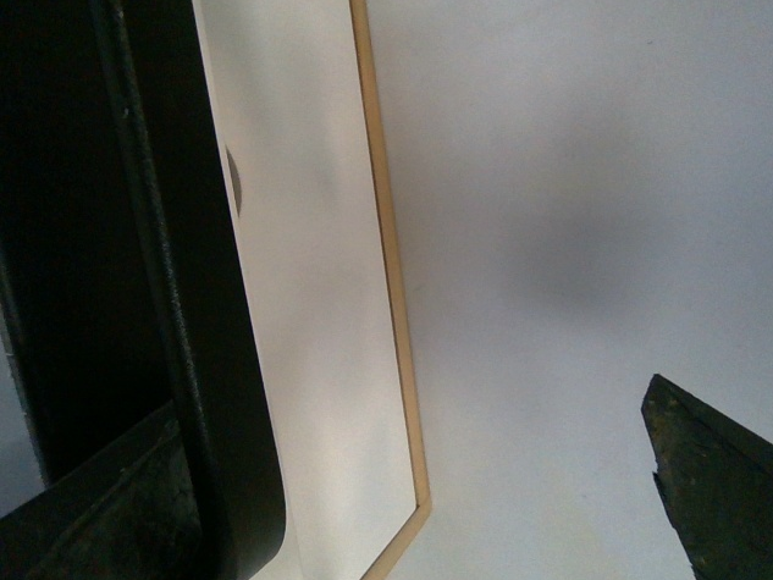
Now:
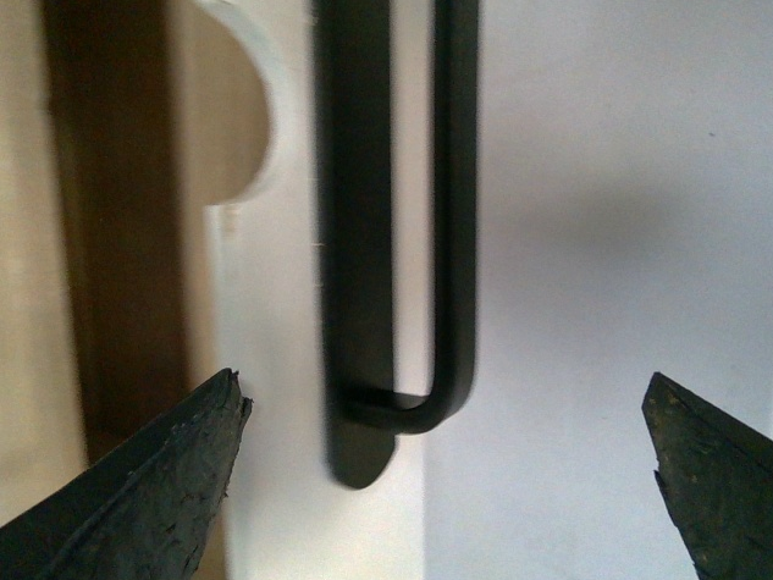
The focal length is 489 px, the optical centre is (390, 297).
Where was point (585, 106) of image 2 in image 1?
[615, 26]
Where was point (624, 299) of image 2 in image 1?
[700, 288]
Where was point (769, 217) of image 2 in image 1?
out of view
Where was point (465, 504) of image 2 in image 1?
[506, 564]
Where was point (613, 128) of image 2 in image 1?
[661, 52]
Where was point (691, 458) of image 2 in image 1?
on the gripper
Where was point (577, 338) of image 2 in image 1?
[635, 347]
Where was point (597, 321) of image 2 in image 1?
[663, 321]
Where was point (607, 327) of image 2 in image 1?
[678, 328]
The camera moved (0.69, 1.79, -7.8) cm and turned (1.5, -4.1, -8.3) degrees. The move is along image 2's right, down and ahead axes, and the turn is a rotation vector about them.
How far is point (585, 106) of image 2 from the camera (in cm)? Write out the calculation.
Match in image 1: (615, 26)
Lens distortion: small
With the camera's turn undone = (615, 26) rotated by (-1.5, 4.1, 8.3) degrees = (693, 71)
Shift in x = 693 - 585 = 108 px
Pixels from centre = 693 - 390 = 303 px
Depth = (focal length * move right - pixels from centre * move ahead) / shift = (489 * 0.69 - 303 * (-7.8)) / 108 = (337.41 - (-2363.4)) / 108 = 2700.81 / 108 = 25.0 cm
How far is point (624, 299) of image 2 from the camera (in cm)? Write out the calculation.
Match in image 1: (700, 288)
Lens distortion: small
With the camera's turn undone = (700, 288) rotated by (-1.5, 4.1, 8.3) degrees = (749, 350)
Shift in x = 749 - 624 = 125 px
Pixels from centre = 749 - 390 = 359 px
Depth = (focal length * move right - pixels from centre * move ahead) / shift = (489 * 0.69 - 359 * (-7.8)) / 125 = (337.41 - (-2800.2)) / 125 = 3137.61 / 125 = 25.1 cm
